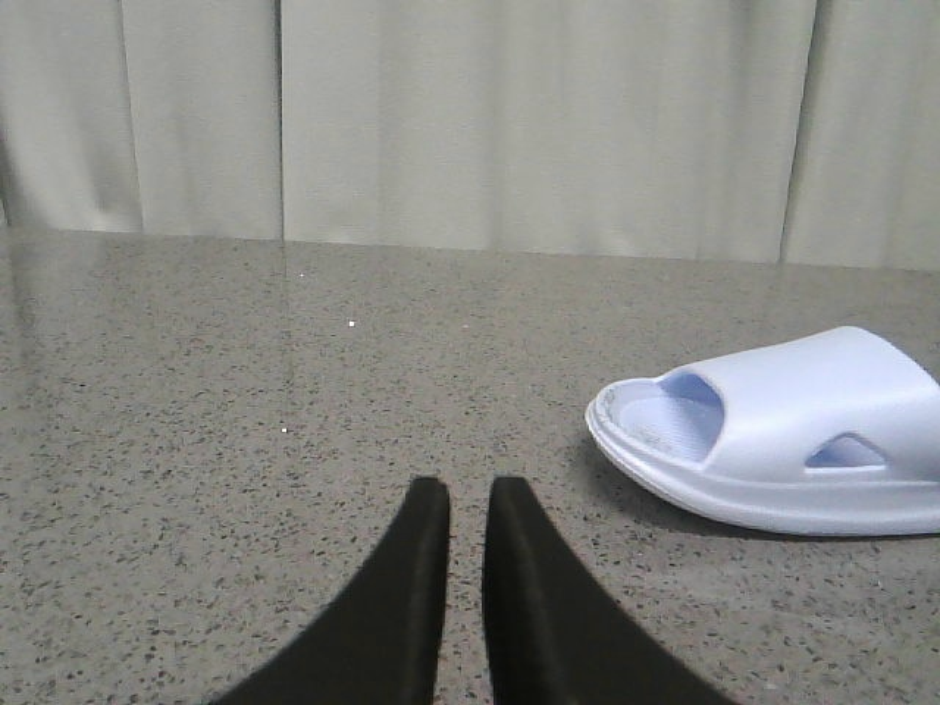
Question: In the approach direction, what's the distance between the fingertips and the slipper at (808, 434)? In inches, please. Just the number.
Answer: 5.4

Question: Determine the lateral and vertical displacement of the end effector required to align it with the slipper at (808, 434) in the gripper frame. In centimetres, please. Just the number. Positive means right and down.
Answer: (12.5, 5.9)

